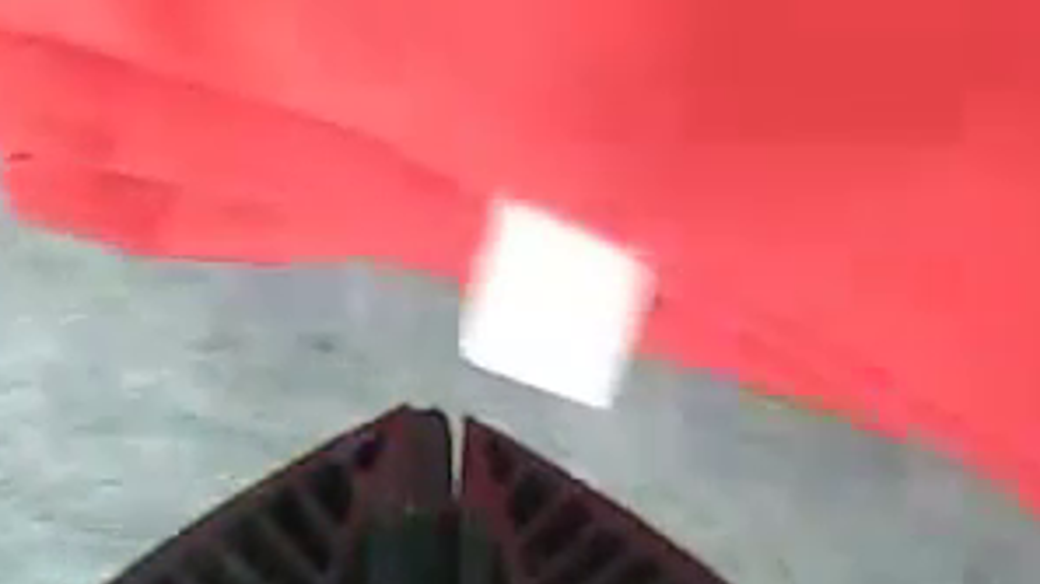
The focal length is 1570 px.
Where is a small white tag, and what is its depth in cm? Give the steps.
Pixel: (551, 295)
Edge pixels: (527, 382), (580, 230)
Span in pixels = sqrt((580 - 527)^2 + (382 - 230)^2) = 161 px
Physical span: about 1.8 cm
Distance from the camera = focal length * physical span / span in pixels = 1570 * 1.8 / 161 = 17.6 cm
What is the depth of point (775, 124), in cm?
16.7
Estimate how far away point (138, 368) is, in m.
0.190
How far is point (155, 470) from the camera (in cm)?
19.4
